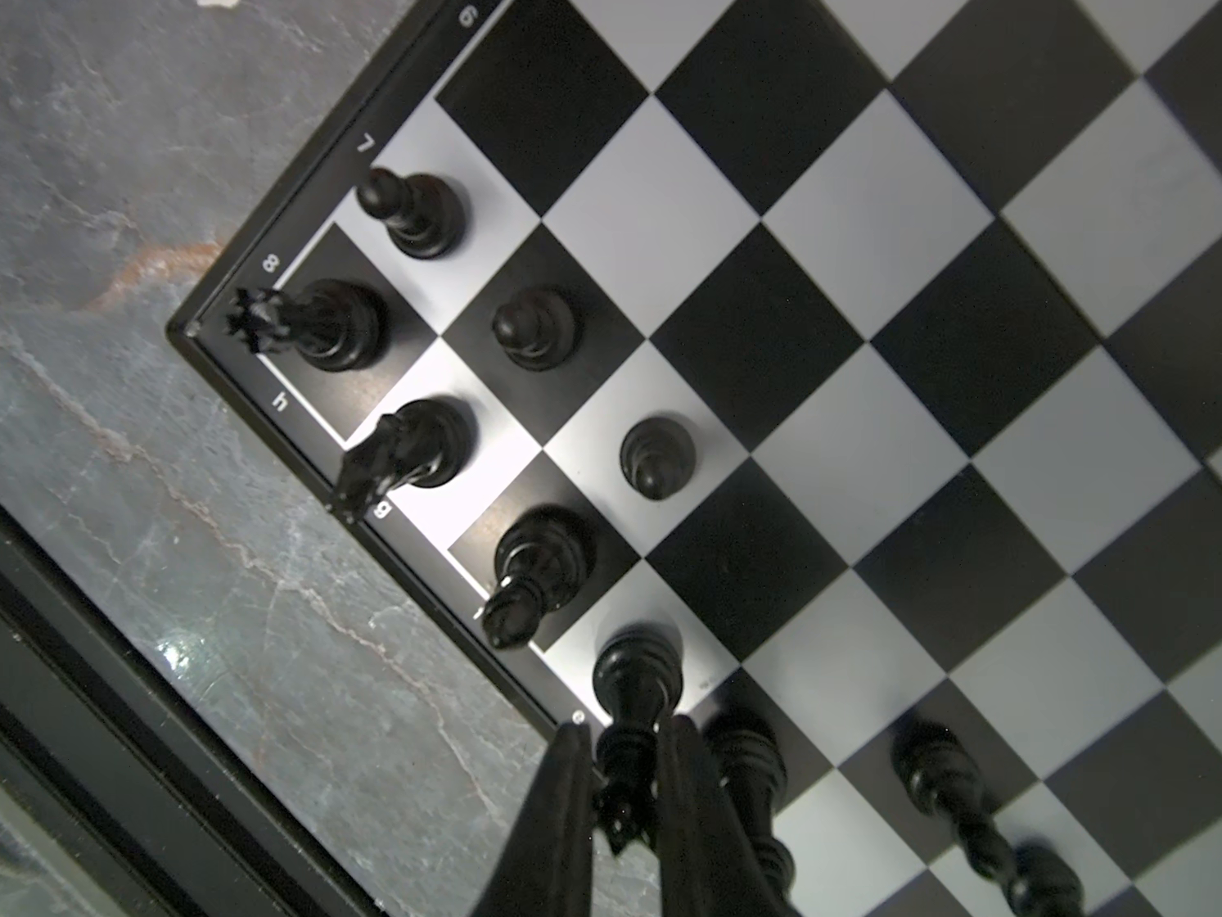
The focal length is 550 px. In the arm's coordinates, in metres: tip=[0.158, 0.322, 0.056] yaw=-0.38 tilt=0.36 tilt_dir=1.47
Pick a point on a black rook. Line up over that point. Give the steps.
Black rook: pixel (311, 326)
Going straight down, the gripper lands at: (612, 744)
Gap right in the image ≈ -0.057 m
Gap up in the image ≈ 0.068 m
Image right, in the arm's axes = (cos(yaw), sin(yaw)) = (cos(-0.38), sin(-0.38)) = (0.929, -0.371)
Image up, in the arm's axes = (-sin(yaw), cos(yaw)) = (0.371, 0.929)
Move = gap right × image right + gap up × image up = -0.057 × (0.929, -0.371) + 0.068 × (0.371, 0.929) = (-0.028, 0.084) m
Target = tip + move = (0.158, 0.322) + (-0.028, 0.084) = (0.130, 0.406) m
Length of the move = √((-0.028)² + 0.084²) = 0.089 m
Lined up before moving (within 0.02 m)? 0.089 ≥ 0.02, so no
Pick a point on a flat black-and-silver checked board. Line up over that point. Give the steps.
Flat black-and-silver checked board: pixel (914, 326)
Going straight down, the gripper lands at: (612, 744)
Gap right in the image ≈ 0.059 m
Gap up in the image ≈ 0.066 m
Image right, in the arm's axes = (cos(yaw), sin(yaw)) = (cos(-0.38), sin(-0.38)) = (0.929, -0.371)
Image up, in the arm's axes = (-sin(yaw), cos(yaw)) = (0.371, 0.929)
Move = gap right × image right + gap up × image up = 0.059 × (0.929, -0.371) + 0.066 × (0.371, 0.929) = (0.079, 0.039) m
Target = tip + move = (0.158, 0.322) + (0.079, 0.039) = (0.237, 0.361) m
Length of the move = √(0.079² + 0.039²) = 0.088 m
Lined up before moving (within 0.02 m)? 0.088 ≥ 0.02, so no
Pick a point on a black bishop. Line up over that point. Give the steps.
Black bishop: pixel (532, 571)
Going straight down, the gripper lands at: (612, 744)
Gap right in the image ≈ -0.017 m
Gap up in the image ≈ 0.023 m
Image right, in the arm's axes = (cos(yaw), sin(yaw)) = (cos(-0.38), sin(-0.38)) = (0.929, -0.371)
Image up, in the arm's axes = (-sin(yaw), cos(yaw)) = (0.371, 0.929)
Move = gap right × image right + gap up × image up = -0.017 × (0.929, -0.371) + 0.023 × (0.371, 0.929) = (-0.007, 0.028) m
Target = tip + move = (0.158, 0.322) + (-0.007, 0.028) = (0.151, 0.350) m
Length of the move = √((-0.007)² + 0.028²) = 0.029 m
Lined up before moving (within 0.02 m)? 0.029 ≥ 0.02, so no
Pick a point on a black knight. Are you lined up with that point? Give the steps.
Black knight: pixel (405, 449)
Going straight down, the gripper lands at: (612, 744)
Gap right in the image ≈ -0.039 m
Gap up in the image ≈ 0.046 m
Image right, in the arm's axes = (cos(yaw), sin(yaw)) = (cos(-0.38), sin(-0.38)) = (0.929, -0.371)
Image up, in the arm's axes = (-sin(yaw), cos(yaw)) = (0.371, 0.929)
Move = gap right × image right + gap up × image up = -0.039 × (0.929, -0.371) + 0.046 × (0.371, 0.929) = (-0.019, 0.057) m
Target = tip + move = (0.158, 0.322) + (-0.019, 0.057) = (0.139, 0.379) m
Length of the move = √((-0.019)² + 0.057²) = 0.060 m
Lined up (within 0.02 m)? 0.060 ≥ 0.02, so no
